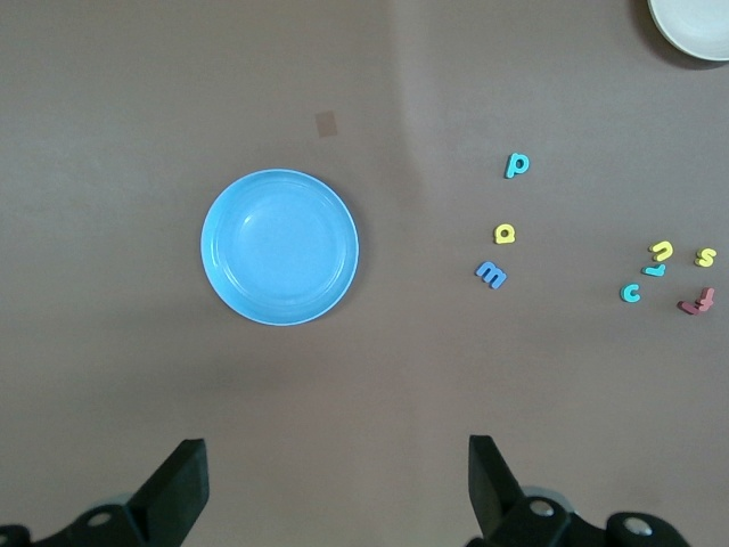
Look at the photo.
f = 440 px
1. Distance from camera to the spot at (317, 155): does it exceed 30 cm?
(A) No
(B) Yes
B
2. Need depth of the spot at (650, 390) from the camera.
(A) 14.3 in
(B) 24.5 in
B
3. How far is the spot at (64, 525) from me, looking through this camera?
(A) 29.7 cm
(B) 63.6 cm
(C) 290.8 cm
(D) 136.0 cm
B
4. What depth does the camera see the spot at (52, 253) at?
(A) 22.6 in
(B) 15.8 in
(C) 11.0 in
A
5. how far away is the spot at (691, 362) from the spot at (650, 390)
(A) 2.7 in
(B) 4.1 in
A
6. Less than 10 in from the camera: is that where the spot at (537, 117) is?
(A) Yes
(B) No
B
